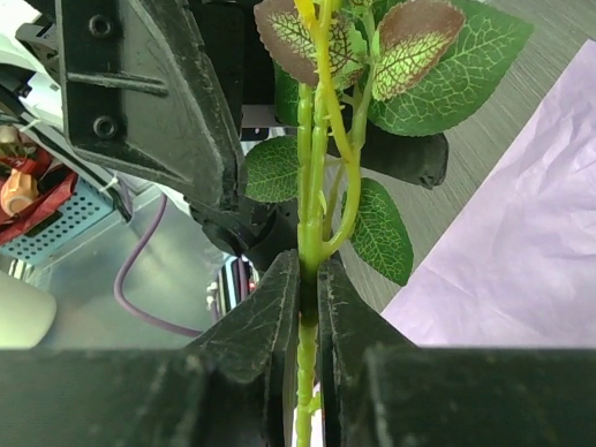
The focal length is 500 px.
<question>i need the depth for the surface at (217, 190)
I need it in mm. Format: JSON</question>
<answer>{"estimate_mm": 116}</answer>
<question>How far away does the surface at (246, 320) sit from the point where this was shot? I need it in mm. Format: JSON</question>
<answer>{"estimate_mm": 93}</answer>
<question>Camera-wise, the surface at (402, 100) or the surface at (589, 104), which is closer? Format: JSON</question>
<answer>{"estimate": "surface at (402, 100)"}</answer>
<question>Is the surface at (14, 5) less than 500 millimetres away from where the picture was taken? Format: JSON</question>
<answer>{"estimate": true}</answer>
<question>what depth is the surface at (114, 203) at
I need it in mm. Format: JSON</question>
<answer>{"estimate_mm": 838}</answer>
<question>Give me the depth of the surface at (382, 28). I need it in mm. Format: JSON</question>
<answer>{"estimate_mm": 112}</answer>
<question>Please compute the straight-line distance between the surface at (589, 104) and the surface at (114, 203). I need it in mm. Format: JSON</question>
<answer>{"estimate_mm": 699}</answer>
